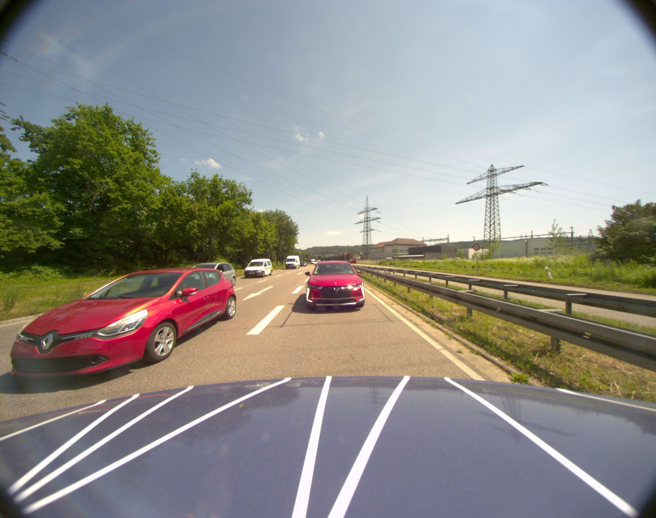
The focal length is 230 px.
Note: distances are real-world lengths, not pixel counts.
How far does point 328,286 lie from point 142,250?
110 feet

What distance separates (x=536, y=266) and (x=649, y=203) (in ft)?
38.3

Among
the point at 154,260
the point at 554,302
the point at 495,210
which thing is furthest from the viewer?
the point at 495,210

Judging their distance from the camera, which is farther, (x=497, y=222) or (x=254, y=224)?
(x=497, y=222)

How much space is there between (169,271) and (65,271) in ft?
35.9

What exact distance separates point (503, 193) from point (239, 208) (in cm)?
5843

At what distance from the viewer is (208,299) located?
17.2 feet

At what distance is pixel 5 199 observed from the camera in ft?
47.2

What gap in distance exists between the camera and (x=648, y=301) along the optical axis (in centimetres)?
983

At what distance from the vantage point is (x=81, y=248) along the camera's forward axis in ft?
59.3

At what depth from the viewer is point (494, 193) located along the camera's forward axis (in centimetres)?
5351

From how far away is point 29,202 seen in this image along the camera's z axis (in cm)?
1454

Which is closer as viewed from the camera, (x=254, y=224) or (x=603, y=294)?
(x=603, y=294)

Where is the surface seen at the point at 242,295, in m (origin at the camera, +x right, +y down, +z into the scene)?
(-4.28, 1.68, 11.29)

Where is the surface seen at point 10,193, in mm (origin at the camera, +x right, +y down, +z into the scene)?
(-20476, -4358, 14778)

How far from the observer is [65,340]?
2.95 m

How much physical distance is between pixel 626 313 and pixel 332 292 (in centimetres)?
630

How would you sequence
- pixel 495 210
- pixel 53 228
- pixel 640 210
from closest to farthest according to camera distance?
pixel 53 228, pixel 640 210, pixel 495 210

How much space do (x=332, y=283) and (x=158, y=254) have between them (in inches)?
1371

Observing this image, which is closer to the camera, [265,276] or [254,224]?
[265,276]

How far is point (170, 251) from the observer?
29.7 metres

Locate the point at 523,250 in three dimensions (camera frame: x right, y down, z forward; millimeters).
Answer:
(28475, -1689, 33822)

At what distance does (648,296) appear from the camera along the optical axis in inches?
434
